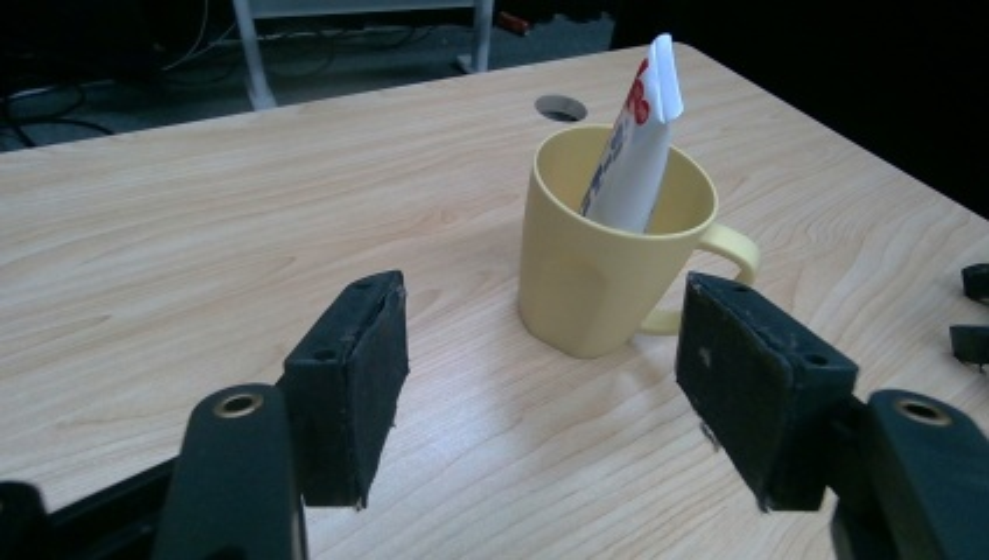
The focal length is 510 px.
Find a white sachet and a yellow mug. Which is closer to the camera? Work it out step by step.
White sachet: pixel (623, 192), depth: about 19.8 cm
Yellow mug: pixel (598, 271), depth: about 22.6 cm
Depths: 19.8 < 22.6
Closer to the camera: white sachet
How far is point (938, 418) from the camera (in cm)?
6.1
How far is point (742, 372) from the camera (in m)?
0.079
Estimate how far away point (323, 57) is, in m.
1.826
